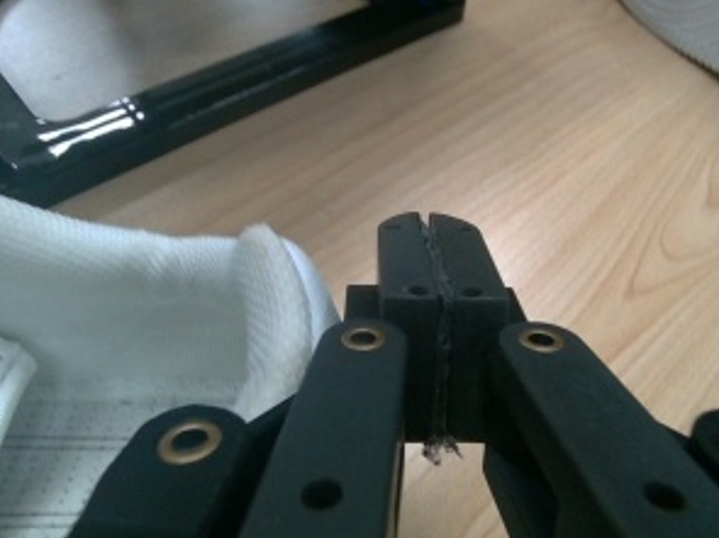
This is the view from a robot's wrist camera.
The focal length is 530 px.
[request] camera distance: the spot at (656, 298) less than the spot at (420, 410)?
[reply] No.
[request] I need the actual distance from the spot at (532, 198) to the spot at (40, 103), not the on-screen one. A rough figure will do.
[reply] 222 mm.
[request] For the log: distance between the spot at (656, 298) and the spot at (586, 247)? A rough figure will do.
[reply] 33 mm.
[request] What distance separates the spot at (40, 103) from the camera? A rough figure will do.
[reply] 243 mm.
